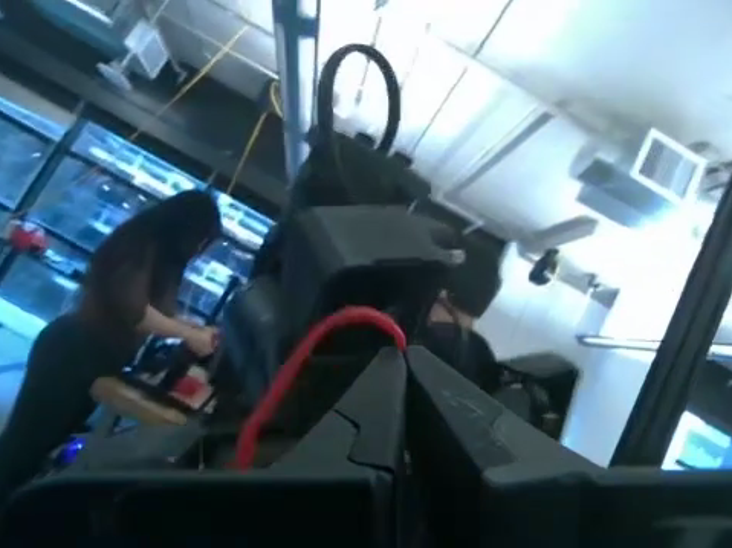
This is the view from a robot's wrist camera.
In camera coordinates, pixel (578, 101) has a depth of 284.8 cm.
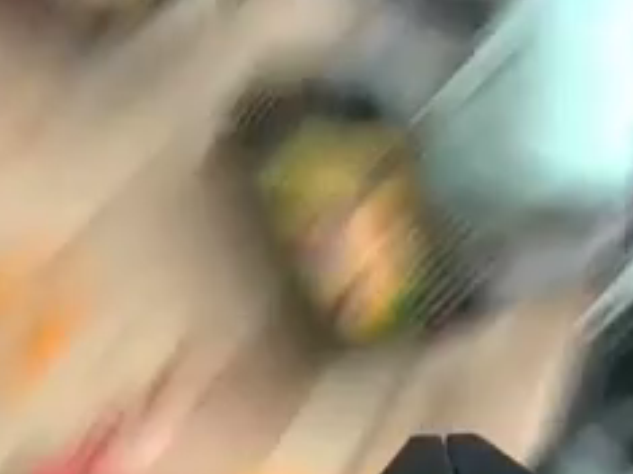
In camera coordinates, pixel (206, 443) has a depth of 39.6 cm.
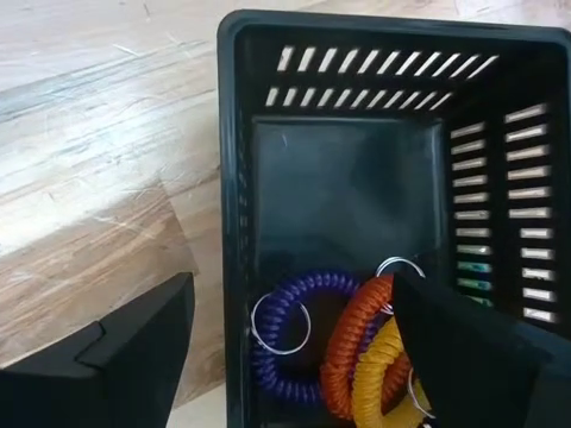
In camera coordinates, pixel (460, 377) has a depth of 7.9 cm.
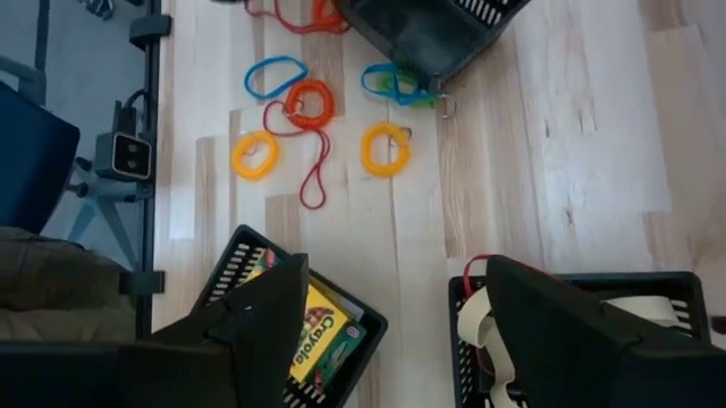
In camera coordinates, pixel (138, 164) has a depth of 39.6 cm.
